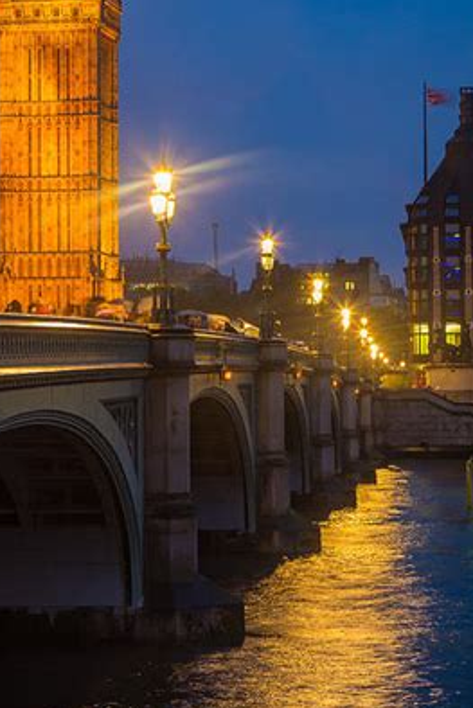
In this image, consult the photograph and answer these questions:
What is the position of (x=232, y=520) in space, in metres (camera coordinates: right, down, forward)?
(-0.10, 4.70, 54.33)

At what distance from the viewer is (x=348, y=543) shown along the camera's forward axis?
2382 inches

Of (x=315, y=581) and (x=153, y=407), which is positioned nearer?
(x=153, y=407)

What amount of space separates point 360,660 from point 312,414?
3939cm

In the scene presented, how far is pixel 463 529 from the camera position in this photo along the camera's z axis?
66.9 metres

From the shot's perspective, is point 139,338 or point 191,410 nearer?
point 139,338

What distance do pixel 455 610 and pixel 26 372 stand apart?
864 inches

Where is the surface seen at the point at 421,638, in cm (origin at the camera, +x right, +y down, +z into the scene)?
(394, 606, 4111)

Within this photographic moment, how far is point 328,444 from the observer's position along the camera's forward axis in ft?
256

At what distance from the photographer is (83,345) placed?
103ft

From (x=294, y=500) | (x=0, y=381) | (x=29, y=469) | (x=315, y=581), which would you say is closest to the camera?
(x=0, y=381)

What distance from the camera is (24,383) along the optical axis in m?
26.4

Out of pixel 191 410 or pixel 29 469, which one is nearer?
pixel 29 469

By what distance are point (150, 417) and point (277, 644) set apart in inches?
211

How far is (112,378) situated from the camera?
3363 cm

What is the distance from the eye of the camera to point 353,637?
134ft

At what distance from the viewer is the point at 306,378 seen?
7598 centimetres

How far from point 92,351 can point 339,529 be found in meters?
34.4

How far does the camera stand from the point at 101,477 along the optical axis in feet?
113

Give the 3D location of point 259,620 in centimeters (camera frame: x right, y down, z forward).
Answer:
(51, 586, 4228)

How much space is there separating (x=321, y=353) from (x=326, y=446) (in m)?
3.90

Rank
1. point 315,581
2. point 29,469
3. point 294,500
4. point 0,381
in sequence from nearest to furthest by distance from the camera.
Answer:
point 0,381, point 29,469, point 315,581, point 294,500

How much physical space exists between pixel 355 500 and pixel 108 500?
4231cm
